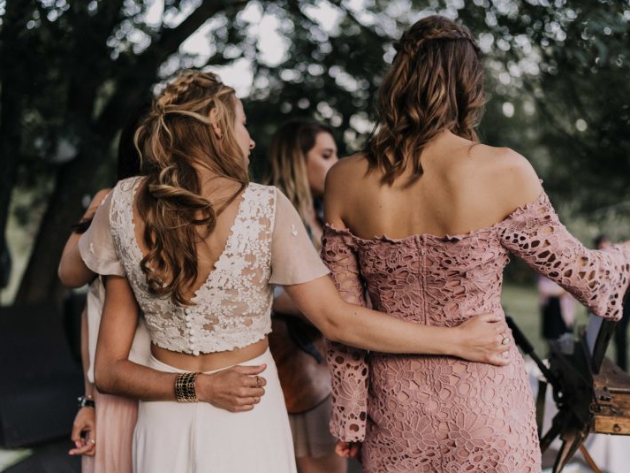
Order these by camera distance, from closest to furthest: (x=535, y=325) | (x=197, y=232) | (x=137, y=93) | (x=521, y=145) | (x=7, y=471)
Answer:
(x=197, y=232) → (x=7, y=471) → (x=137, y=93) → (x=535, y=325) → (x=521, y=145)

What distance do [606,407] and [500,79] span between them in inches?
445

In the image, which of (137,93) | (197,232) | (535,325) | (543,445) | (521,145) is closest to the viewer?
(197,232)

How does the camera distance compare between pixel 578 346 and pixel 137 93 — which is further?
pixel 137 93

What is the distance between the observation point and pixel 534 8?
3709 mm

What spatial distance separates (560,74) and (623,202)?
13.1 m

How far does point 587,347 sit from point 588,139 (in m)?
3.10

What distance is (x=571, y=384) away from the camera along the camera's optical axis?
2.62 m

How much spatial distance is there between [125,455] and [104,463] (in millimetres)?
71

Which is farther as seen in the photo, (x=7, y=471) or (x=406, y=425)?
(x=7, y=471)

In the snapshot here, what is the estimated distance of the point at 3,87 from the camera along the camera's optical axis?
17.9 ft

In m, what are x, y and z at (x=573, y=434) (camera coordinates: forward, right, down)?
(2.56, 1.01, 0.77)

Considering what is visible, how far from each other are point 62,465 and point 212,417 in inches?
136

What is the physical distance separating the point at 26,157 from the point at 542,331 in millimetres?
7965

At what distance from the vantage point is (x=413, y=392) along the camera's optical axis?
175cm

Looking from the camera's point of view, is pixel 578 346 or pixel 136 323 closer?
pixel 136 323

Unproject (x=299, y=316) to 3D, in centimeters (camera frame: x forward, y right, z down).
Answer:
(254, -6, 31)

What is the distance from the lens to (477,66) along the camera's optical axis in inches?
68.6

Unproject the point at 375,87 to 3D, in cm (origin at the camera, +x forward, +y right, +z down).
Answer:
(540, 49, -123)

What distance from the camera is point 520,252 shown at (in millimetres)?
1681

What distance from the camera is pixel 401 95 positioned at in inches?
69.4

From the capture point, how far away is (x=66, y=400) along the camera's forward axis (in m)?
5.21

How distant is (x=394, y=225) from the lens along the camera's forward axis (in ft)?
5.70
